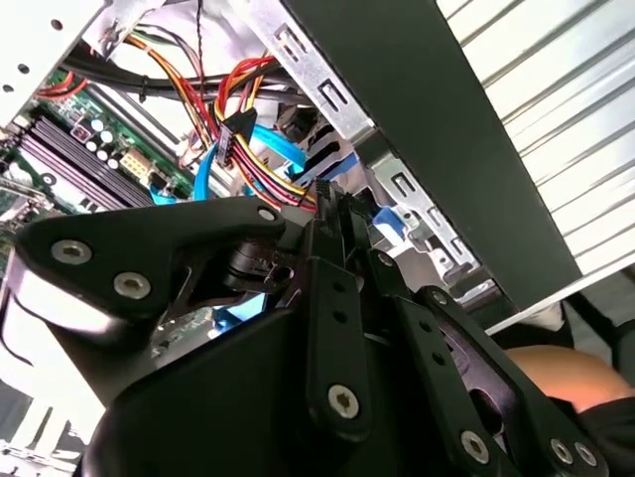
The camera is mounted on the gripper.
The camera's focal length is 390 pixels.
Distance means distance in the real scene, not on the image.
- how far is it point 354,387 to point 633,92
No need to be exact. Tell me briefly.
- Roughly 0.39 m in a straight line.
- Tell me if point 328,162 is nearer to the camera than 0.1 m.
- no
- Does point 278,93 lie farther from the camera than point 354,387?
- yes
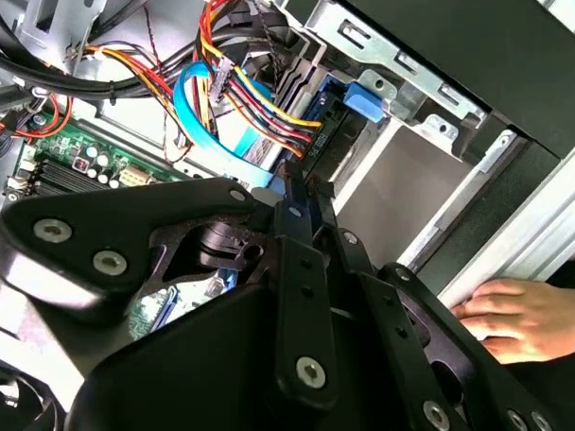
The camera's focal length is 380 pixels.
- how far is it point 0,144 to point 277,218
No need to be exact. Tell me briefly.
- Roughly 0.27 m in a straight line.
- Tell me if point 0,144 is nearer to the camera than 0.54 m.
- yes
- Does point 294,137 lie farther from the camera than point 305,355?
- yes
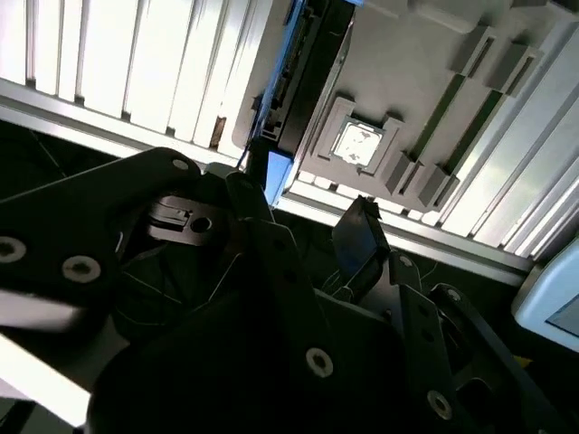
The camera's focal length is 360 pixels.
- how far is it point 328,367 to point 434,349
No need to be exact. Tell me briefly.
- Roughly 0.03 m in a straight line.
- Tell me if point 492,168 is nearer to the camera than 0.66 m.
- yes
- Does point 511,246 lie farther from the camera than point 434,349?
- yes
